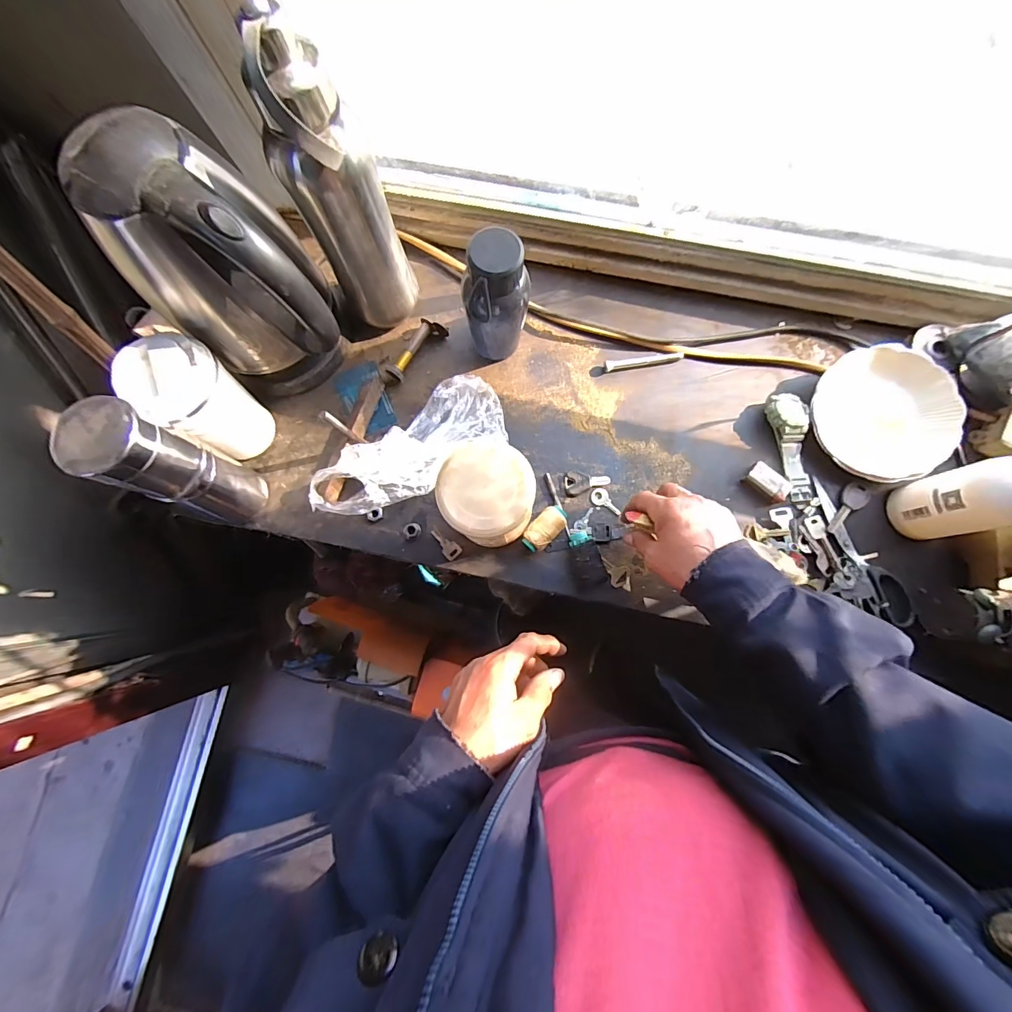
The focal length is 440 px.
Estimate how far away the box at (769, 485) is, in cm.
48.4
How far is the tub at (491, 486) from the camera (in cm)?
43.7
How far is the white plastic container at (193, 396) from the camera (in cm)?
44.4
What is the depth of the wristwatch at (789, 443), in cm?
48.9
